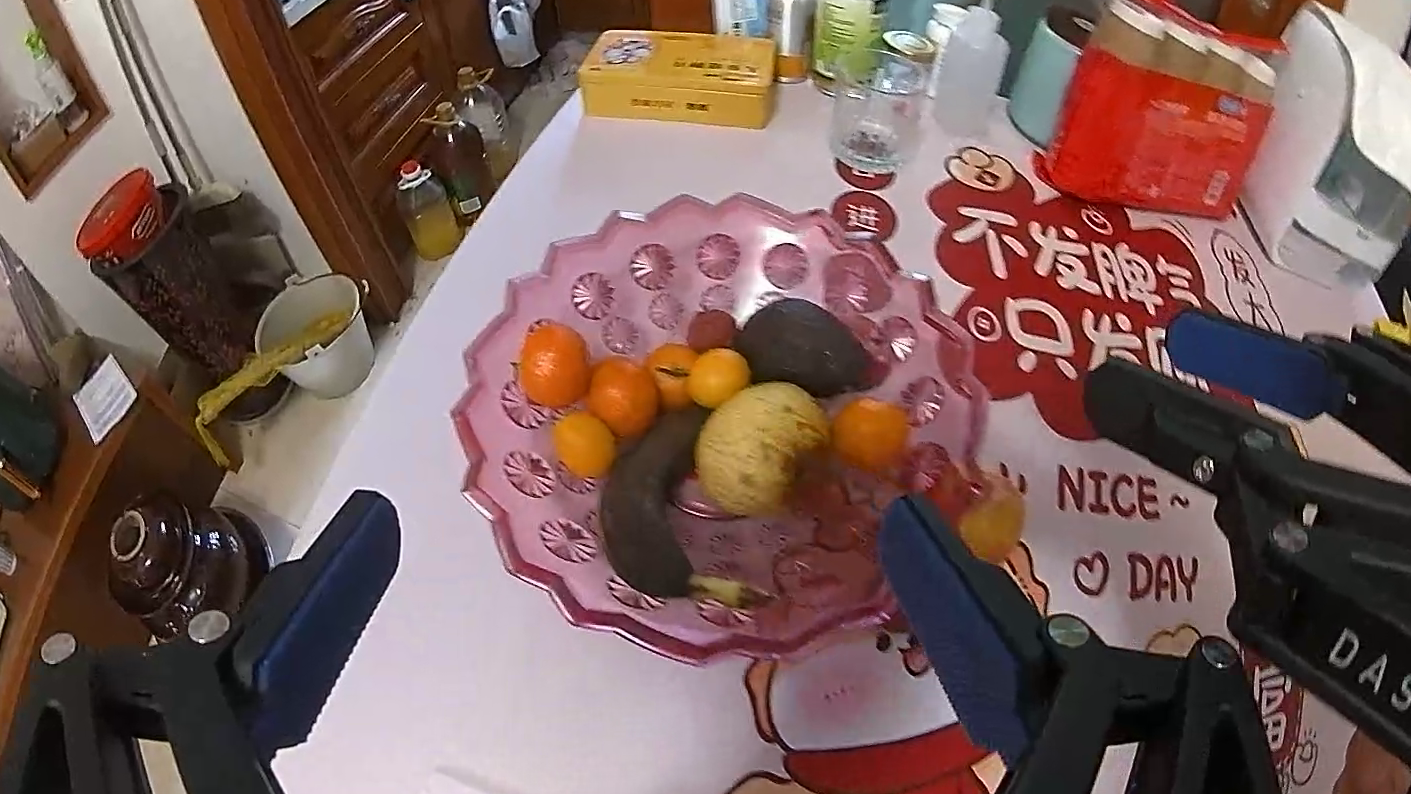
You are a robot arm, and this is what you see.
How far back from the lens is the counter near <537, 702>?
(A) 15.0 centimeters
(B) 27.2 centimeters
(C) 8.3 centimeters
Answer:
(B)
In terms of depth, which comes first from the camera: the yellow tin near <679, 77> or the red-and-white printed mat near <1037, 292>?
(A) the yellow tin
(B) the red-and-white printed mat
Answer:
(B)
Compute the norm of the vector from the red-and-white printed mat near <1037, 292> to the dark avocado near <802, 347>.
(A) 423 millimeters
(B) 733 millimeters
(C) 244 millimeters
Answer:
(C)
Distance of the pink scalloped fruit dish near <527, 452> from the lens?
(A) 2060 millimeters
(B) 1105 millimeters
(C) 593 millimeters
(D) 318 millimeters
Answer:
(D)
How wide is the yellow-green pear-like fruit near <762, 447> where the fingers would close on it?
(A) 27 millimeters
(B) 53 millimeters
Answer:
(B)
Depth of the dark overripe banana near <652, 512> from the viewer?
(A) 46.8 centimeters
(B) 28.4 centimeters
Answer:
(B)
